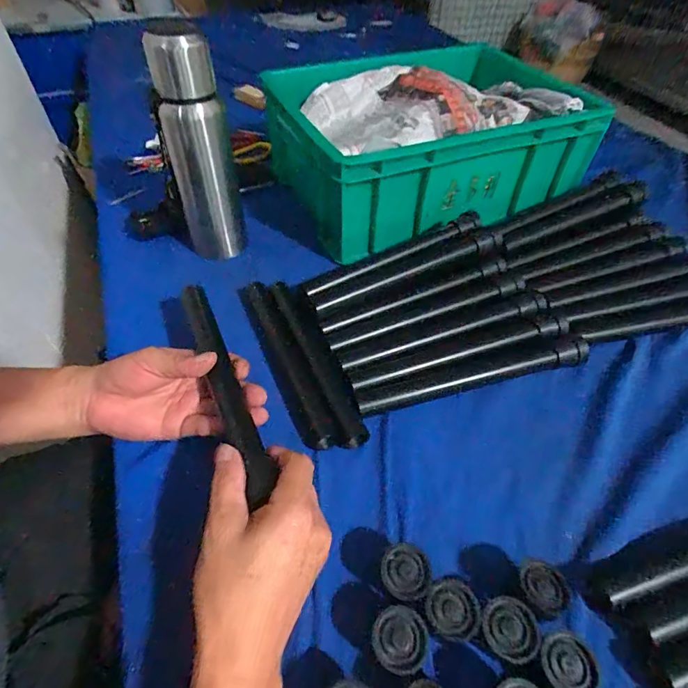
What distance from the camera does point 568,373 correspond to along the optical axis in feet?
1.401

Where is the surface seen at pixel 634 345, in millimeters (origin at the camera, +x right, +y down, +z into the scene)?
(313, 1, 462)

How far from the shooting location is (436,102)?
54.9cm

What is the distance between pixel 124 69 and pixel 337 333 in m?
1.498

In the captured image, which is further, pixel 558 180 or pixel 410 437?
pixel 558 180

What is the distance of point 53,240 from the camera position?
1069 millimetres

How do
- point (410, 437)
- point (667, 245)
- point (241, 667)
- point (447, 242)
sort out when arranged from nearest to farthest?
point (241, 667) < point (410, 437) < point (447, 242) < point (667, 245)

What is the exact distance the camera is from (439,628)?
0.278 meters

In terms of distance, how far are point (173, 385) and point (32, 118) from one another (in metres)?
1.065

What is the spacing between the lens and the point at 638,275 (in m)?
0.523

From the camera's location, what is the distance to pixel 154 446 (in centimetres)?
38.3

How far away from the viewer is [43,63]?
1.392 meters

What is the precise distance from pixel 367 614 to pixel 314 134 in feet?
1.546

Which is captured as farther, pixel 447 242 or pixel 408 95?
pixel 408 95

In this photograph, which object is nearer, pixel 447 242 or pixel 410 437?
pixel 410 437

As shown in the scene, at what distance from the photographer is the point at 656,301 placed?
496mm

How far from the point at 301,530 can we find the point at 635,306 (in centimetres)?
45.6

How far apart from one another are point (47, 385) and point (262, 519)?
23.6 centimetres

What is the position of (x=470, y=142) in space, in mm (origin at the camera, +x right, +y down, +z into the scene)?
(147, -235, 499)

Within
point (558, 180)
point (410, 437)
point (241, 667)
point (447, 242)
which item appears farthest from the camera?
point (558, 180)

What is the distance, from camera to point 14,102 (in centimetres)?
96.5

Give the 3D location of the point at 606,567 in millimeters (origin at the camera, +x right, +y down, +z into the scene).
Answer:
(193, 164, 315)

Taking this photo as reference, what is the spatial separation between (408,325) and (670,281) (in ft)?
1.075
